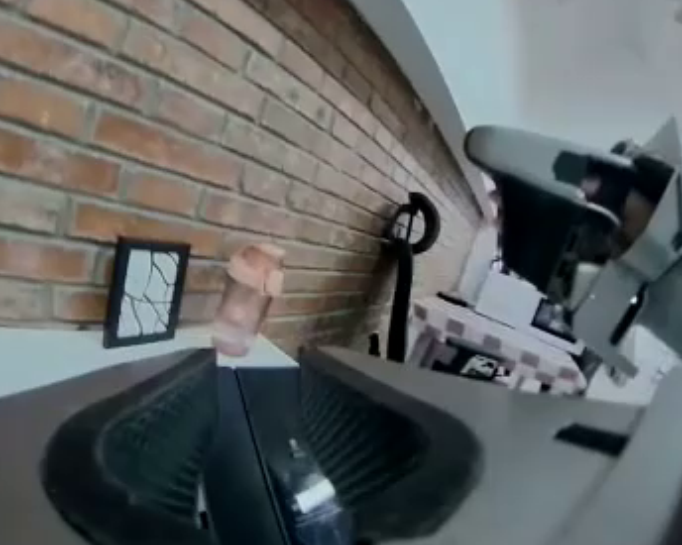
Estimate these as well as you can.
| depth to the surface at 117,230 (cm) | 30.6 |
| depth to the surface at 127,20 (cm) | 20.1 |
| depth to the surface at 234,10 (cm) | 30.2 |
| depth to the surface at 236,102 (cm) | 37.3 |
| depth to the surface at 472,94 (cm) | 88.1 |
